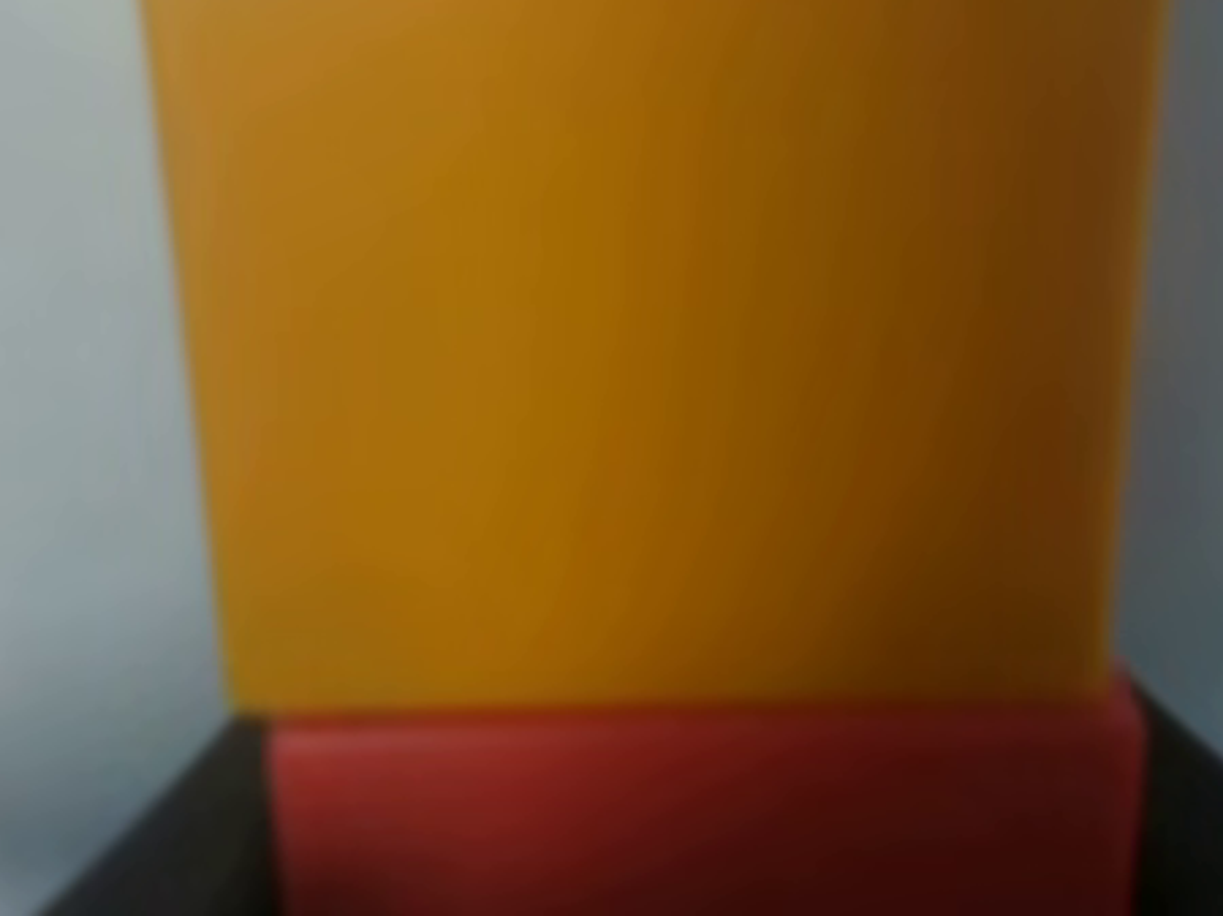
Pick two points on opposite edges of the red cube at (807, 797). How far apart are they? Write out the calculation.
Real size ≈ 4.7 cm
Edge pixels: (273, 797), (1137, 797)
Apparent size = 1137 − 273 = 864 px
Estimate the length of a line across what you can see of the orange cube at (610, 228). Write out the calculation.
Real size ≈ 4.7 cm
Edge pixels: (174, 237), (1141, 218)
Apparent size = √((1141 − 174)² + (237 − 218)²) = 967 px
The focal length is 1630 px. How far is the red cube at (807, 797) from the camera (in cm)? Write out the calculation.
Depth = focal length × real size ÷ apparent size = 1630 × 4.7 ÷ 864 = 8.9 cm
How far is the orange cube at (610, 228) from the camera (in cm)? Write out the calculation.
Depth = focal length × real size ÷ apparent size = 1630 × 4.7 ÷ 967 = 7.9 cm
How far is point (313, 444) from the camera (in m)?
0.084
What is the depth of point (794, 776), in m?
0.088
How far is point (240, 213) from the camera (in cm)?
8.0
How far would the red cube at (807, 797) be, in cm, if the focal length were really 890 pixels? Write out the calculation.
Depth = focal length × real size ÷ apparent size = 890 × 4.7 ÷ 864 = 4.8 cm
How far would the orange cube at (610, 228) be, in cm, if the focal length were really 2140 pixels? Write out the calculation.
Depth = focal length × real size ÷ apparent size = 2140 × 4.7 ÷ 967 = 10.4 cm
